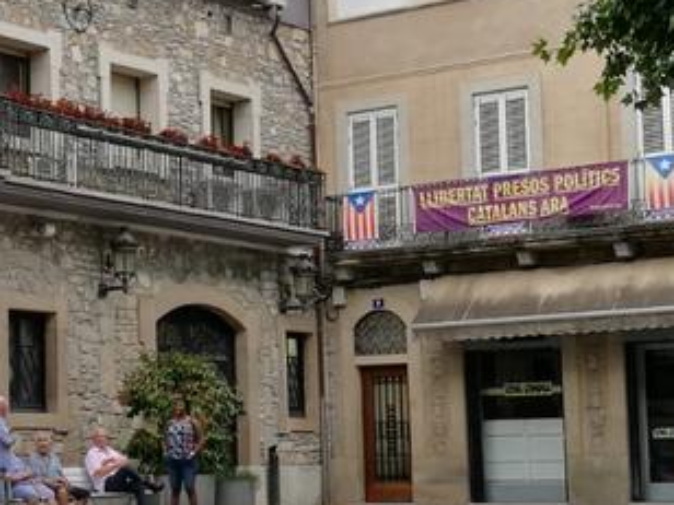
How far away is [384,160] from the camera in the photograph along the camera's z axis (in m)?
29.8

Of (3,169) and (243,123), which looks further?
(243,123)

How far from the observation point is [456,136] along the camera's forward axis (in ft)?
95.4

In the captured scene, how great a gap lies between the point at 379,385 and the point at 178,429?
26.0 ft

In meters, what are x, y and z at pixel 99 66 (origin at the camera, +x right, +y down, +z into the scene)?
(-3.40, -2.68, 25.21)

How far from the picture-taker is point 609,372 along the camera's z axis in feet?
90.2

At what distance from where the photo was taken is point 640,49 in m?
13.8

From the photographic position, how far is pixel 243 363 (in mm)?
27519

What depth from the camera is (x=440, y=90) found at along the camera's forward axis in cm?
2924

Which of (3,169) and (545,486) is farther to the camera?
(545,486)

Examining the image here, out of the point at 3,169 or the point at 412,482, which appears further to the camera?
the point at 412,482

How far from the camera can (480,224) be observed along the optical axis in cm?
2820

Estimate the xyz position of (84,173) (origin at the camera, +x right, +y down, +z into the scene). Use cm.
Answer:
(-338, -106, 2347)

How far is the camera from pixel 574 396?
27.8 m

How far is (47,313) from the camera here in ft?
77.1

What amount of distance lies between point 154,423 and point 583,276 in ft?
24.2

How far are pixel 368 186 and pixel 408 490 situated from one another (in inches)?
201

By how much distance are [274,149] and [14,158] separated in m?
7.62

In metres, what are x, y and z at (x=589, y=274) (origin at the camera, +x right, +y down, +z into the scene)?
(3.80, 0.34, 27.45)

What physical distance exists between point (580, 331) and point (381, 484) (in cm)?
475

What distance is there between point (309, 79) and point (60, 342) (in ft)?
28.1
